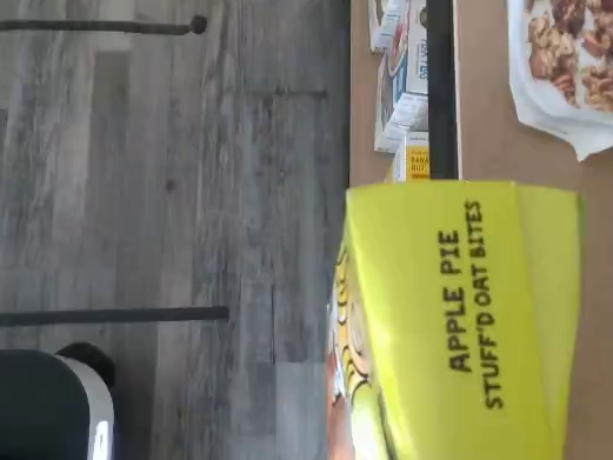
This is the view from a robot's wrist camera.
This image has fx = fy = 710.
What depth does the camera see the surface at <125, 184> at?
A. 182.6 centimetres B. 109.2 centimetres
B. 109.2 centimetres
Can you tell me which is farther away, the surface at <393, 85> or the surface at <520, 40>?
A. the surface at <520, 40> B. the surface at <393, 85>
B. the surface at <393, 85>
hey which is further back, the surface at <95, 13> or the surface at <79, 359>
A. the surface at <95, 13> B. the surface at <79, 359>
A. the surface at <95, 13>
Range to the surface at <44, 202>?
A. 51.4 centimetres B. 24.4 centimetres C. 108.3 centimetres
C. 108.3 centimetres
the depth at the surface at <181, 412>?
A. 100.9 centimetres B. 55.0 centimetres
A. 100.9 centimetres
